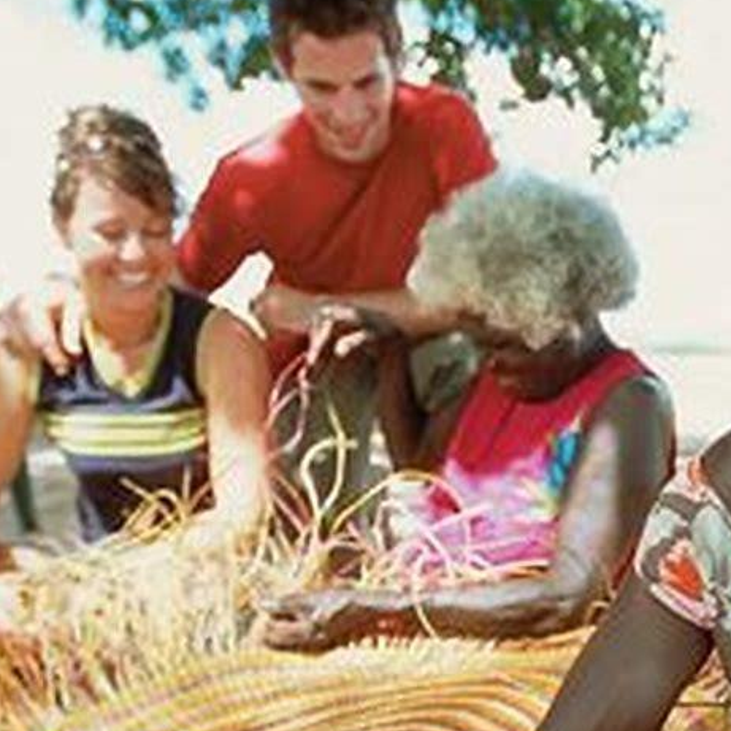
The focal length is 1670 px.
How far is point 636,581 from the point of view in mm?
1302

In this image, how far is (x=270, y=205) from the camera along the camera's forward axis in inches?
110

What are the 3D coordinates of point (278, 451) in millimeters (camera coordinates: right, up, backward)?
(-132, -130, -2523)

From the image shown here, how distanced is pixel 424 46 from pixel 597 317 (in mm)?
2964

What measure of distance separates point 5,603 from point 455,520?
616 mm

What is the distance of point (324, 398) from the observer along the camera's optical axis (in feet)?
8.87

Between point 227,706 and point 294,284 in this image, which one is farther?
point 294,284

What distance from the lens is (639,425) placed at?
84.0 inches

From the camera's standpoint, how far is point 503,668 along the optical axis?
184cm

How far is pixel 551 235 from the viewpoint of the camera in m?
2.23

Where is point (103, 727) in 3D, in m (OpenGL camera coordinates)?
(-0.30, -0.42, -1.90)

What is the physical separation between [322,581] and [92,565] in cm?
31

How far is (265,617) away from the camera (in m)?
2.05

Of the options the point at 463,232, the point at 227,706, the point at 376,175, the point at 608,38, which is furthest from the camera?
the point at 608,38

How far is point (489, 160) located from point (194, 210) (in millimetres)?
521

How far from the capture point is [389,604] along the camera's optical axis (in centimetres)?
204

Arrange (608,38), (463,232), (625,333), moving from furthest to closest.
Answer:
1. (625,333)
2. (608,38)
3. (463,232)

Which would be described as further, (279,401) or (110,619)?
(279,401)

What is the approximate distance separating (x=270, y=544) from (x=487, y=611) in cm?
38

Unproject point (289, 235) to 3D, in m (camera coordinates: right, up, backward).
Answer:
(-0.13, 0.22, -2.81)

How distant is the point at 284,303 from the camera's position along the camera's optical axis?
2717 mm

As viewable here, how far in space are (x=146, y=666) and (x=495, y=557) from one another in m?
0.51
